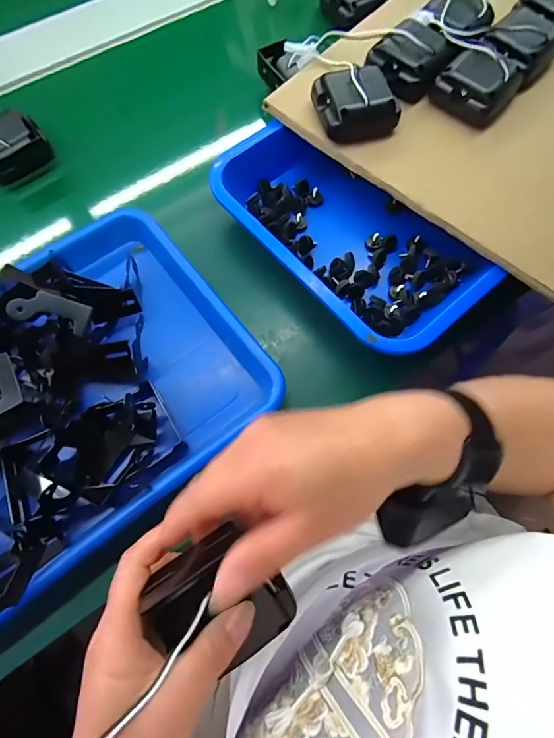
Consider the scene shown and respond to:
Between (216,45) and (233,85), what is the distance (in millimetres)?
80

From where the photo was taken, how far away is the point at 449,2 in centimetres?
39.5

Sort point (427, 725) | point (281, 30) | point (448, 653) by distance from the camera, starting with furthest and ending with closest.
point (281, 30) → point (448, 653) → point (427, 725)

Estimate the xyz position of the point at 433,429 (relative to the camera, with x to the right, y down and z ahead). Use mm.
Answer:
(84, 33, 211)

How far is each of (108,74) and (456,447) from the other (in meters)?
1.065

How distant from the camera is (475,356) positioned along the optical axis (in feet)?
3.325

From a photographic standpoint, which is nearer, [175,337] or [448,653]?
[448,653]

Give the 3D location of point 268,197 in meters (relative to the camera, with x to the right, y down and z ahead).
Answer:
(-0.009, -0.179, 0.411)

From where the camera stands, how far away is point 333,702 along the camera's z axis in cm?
21.9

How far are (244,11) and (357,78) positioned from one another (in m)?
0.553

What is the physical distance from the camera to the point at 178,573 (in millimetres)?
224

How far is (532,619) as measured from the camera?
0.197 metres

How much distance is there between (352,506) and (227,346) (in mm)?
204

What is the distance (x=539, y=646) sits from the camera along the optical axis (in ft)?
0.616

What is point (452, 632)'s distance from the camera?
0.689ft

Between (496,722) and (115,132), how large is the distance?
1.163m

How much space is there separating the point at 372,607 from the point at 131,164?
1095 millimetres

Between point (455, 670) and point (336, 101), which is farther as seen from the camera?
point (336, 101)

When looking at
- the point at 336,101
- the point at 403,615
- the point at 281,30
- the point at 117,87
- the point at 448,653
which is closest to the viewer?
the point at 448,653

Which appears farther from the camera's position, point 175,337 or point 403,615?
point 175,337

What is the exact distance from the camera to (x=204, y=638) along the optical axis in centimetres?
20.6

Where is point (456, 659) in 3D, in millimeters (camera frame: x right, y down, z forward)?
(91, 147, 200)

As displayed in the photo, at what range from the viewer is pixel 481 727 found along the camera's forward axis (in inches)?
7.05
